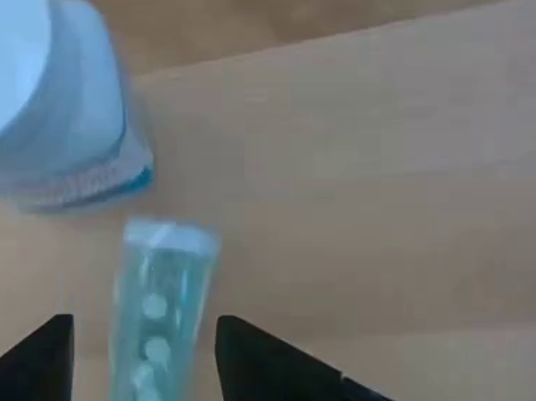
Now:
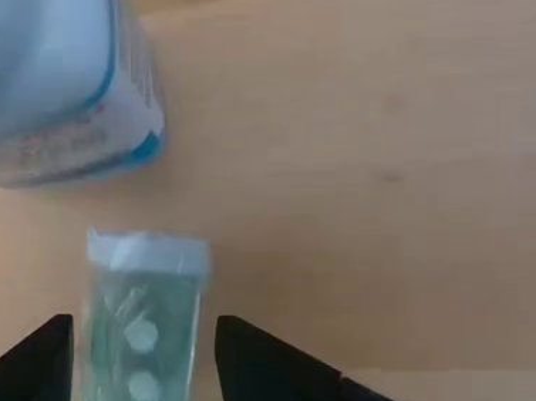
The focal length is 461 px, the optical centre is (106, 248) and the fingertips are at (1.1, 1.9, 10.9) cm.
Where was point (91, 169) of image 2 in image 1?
[98, 198]
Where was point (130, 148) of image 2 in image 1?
[130, 179]
